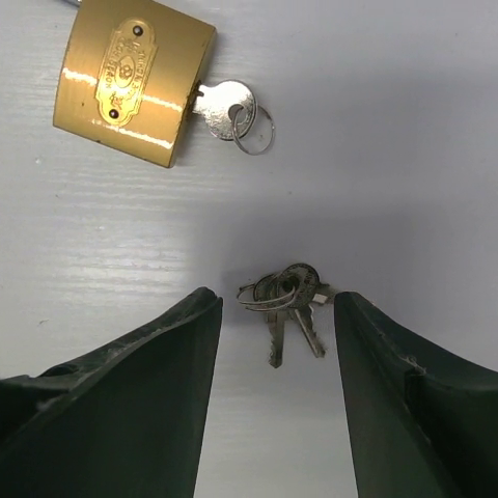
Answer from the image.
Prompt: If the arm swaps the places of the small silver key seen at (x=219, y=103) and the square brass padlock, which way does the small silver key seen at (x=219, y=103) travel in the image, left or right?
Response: left

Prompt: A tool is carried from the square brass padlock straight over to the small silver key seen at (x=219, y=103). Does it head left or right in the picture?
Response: right

